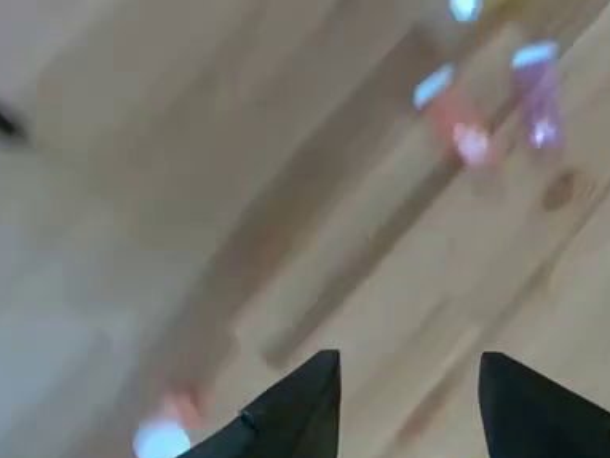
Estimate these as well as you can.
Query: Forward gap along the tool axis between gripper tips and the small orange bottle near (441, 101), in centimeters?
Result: The small orange bottle near (441, 101): 26.7 cm.
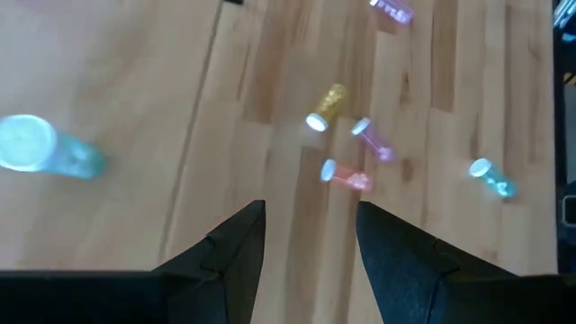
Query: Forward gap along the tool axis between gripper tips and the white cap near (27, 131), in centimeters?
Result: The white cap near (27, 131): 3.7 cm.
